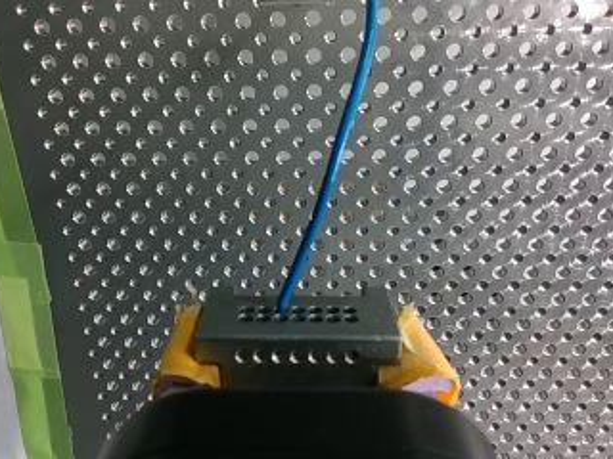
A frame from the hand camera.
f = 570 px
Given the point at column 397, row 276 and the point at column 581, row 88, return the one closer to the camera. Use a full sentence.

In the comparison between the point at column 397, row 276 and the point at column 581, row 88, the closer to the camera is the point at column 581, row 88.

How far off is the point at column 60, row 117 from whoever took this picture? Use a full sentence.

In this image, the depth of the point at column 60, row 117 is roughly 36.1 cm.

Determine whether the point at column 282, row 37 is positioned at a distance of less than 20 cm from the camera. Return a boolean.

False

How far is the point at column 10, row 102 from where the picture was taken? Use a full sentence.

Relative to the camera, the point at column 10, row 102 sits at a depth of 35.8 cm.

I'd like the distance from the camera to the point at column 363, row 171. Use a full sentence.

The point at column 363, row 171 sits 37.0 cm from the camera.

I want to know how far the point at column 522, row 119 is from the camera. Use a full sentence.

The estimated depth of the point at column 522, row 119 from the camera is 35.0 cm.

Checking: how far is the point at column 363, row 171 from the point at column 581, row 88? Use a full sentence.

Taking depth into account, the point at column 363, row 171 and the point at column 581, row 88 are 13.3 cm apart.

